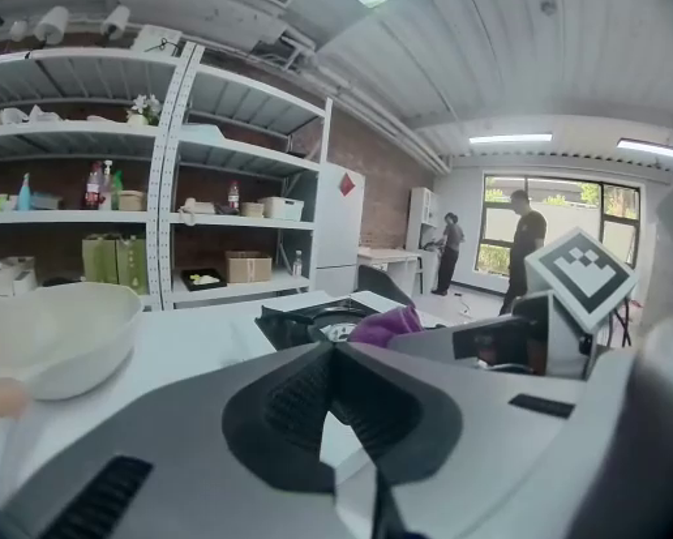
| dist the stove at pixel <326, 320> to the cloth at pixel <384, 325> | 0.16 m. |
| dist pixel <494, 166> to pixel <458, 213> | 1.31 m. |
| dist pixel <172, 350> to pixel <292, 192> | 1.59 m. |
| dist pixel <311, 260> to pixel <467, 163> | 4.35 m. |
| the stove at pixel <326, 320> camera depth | 0.33 m. |
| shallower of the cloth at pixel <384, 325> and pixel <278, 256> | The cloth at pixel <384, 325>. |
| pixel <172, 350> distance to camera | 0.28 m. |
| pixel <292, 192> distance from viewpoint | 1.63 m. |
